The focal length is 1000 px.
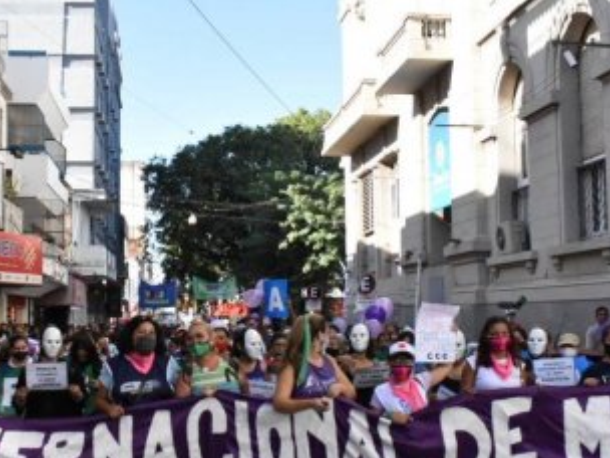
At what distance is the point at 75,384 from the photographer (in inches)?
303

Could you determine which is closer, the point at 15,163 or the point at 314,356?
the point at 314,356

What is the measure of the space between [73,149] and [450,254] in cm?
3214

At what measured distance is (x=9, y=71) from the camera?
3004 cm

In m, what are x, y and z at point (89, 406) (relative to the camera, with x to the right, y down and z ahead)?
(-1.66, 1.36, 7.54)

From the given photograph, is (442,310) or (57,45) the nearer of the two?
(442,310)

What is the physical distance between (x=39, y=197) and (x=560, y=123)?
1756 centimetres

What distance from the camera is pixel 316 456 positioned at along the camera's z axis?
6193 mm

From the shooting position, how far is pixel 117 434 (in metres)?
6.17

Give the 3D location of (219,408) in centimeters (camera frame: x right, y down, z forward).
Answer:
(-54, 113, 621)

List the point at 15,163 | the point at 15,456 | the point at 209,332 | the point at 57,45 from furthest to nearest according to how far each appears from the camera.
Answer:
the point at 57,45, the point at 15,163, the point at 209,332, the point at 15,456

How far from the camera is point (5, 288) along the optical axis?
2958cm

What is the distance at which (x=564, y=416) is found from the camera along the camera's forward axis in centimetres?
639

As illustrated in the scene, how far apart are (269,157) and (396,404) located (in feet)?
145

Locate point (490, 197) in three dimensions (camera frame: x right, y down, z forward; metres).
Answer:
(3.87, -0.64, 21.10)

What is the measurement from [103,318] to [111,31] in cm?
1815

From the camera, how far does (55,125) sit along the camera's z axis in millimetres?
34884

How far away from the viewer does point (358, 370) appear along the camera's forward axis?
28.7 ft

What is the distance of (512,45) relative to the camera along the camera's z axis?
65.2ft

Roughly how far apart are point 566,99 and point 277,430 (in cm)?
1262

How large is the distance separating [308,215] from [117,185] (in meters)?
28.8

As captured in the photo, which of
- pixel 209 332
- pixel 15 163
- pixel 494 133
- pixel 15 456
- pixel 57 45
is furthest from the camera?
pixel 57 45

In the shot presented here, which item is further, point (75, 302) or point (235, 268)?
point (235, 268)
